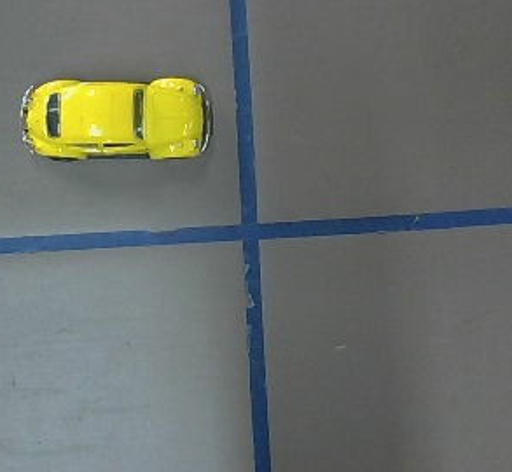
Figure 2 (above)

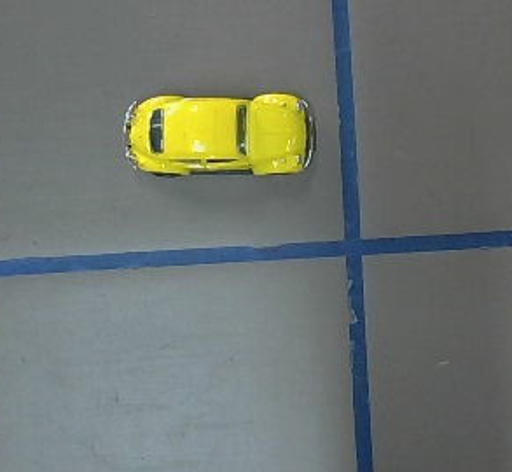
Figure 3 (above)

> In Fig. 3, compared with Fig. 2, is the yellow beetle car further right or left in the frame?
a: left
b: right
b: right
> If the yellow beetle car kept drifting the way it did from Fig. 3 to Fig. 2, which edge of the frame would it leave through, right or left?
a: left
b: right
a: left
